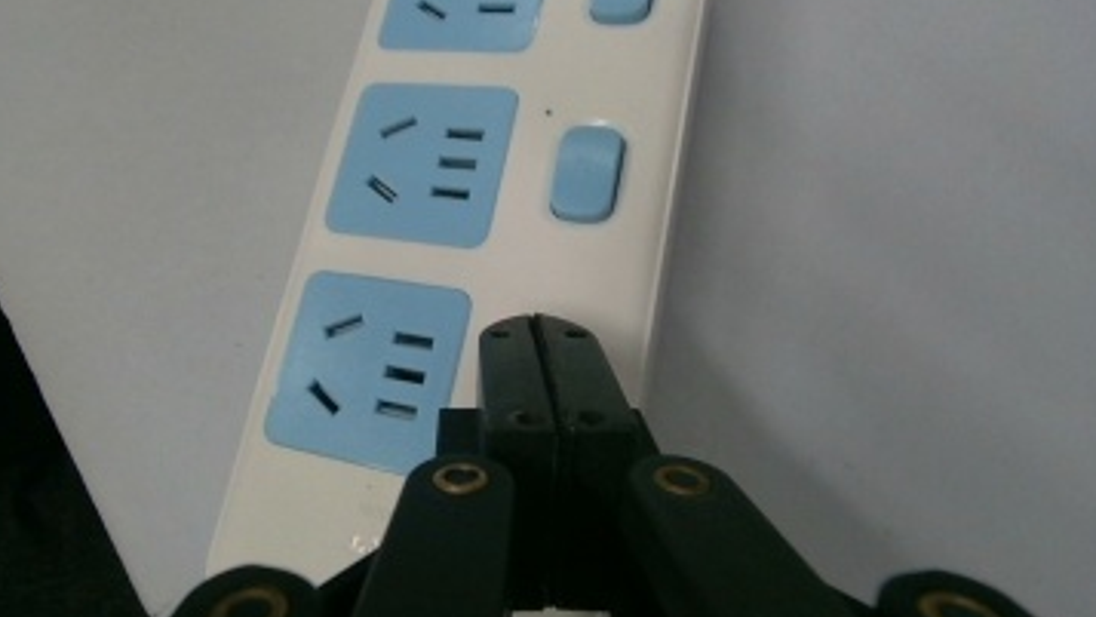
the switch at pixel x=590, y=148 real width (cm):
1.1
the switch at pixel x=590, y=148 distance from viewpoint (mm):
121
